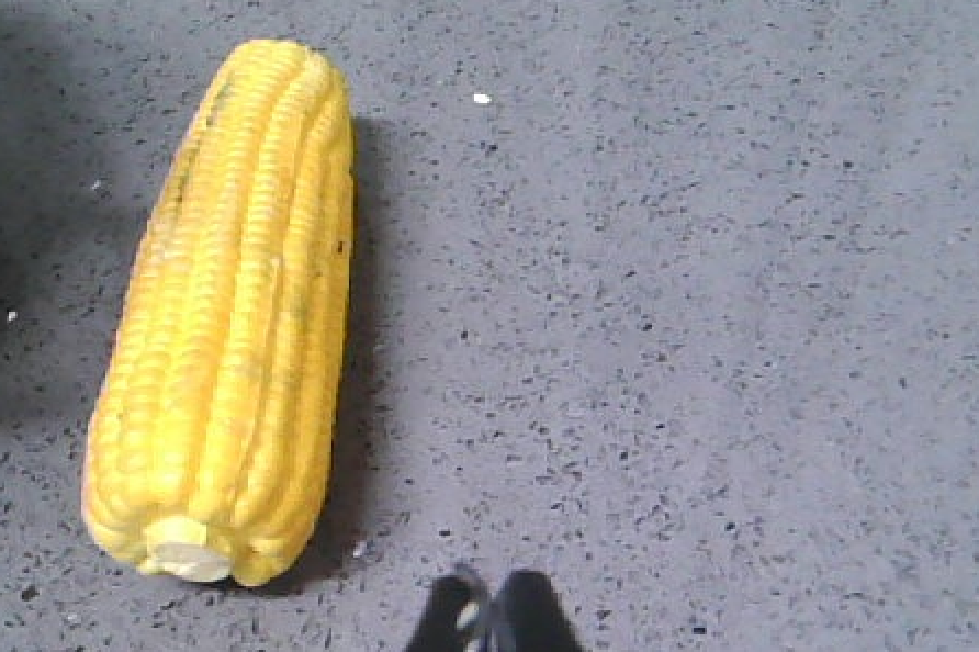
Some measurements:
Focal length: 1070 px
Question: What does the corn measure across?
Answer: 4.9cm

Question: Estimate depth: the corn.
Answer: 21.6cm

